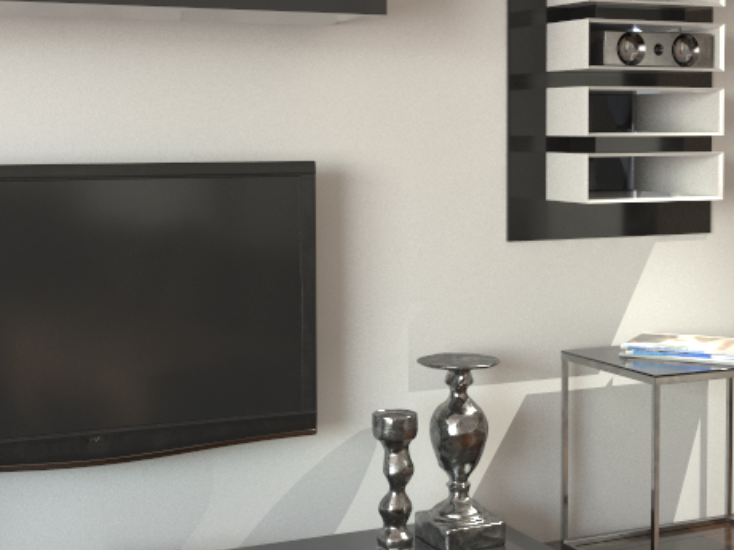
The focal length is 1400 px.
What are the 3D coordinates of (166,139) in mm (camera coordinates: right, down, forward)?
(-496, -337, 3492)

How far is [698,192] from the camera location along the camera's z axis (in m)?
4.02

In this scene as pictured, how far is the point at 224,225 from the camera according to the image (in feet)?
11.3

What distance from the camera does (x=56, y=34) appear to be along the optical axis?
3.36m

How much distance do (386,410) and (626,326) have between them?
35.9 inches

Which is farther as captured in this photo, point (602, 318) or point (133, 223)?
point (602, 318)

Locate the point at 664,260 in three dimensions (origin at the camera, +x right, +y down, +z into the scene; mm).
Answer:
(883, -43, 4137)

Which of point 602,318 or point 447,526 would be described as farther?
point 602,318

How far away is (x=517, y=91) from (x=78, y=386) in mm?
1442

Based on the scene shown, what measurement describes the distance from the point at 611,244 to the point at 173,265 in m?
1.35

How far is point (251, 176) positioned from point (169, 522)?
0.90 metres

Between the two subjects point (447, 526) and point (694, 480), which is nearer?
point (447, 526)

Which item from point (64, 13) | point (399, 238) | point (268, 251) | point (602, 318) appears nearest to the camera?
point (64, 13)

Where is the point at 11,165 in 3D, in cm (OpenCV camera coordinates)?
(-80, -25, 321)

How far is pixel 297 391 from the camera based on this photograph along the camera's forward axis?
3.55 m

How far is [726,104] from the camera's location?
4.18 meters

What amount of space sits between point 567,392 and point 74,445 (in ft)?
4.59

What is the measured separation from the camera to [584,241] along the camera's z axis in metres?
4.02

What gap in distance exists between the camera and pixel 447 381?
366 centimetres

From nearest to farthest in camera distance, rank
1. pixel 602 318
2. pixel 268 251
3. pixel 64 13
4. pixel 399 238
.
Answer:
1. pixel 64 13
2. pixel 268 251
3. pixel 399 238
4. pixel 602 318

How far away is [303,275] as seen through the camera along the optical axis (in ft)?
11.5

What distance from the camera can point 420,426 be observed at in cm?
386

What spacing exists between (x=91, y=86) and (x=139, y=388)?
735 mm
